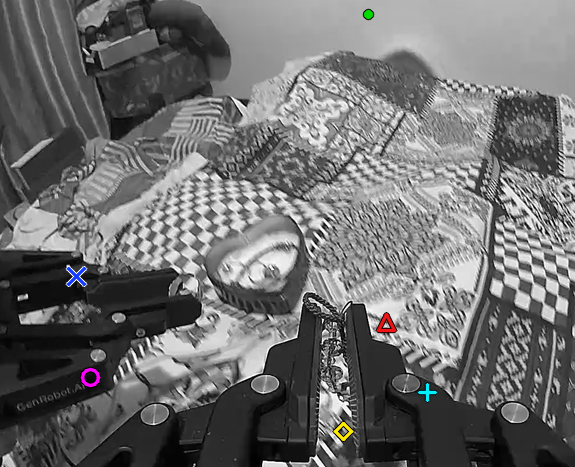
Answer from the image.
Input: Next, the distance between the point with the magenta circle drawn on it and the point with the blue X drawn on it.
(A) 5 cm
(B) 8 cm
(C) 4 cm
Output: (B)
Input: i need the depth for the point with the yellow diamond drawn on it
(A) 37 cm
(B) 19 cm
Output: (B)
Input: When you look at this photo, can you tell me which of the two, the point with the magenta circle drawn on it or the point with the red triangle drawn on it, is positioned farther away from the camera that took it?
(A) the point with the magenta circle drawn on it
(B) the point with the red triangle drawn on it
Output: (B)
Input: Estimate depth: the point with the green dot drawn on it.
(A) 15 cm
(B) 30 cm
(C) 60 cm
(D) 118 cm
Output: (D)
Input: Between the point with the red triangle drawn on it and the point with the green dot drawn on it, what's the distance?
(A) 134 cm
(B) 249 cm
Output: (A)
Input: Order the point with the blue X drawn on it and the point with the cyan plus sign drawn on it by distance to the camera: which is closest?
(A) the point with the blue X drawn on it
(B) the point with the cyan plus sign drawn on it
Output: (B)
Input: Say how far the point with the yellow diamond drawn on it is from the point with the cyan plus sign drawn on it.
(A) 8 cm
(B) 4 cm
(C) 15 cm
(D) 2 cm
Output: (C)
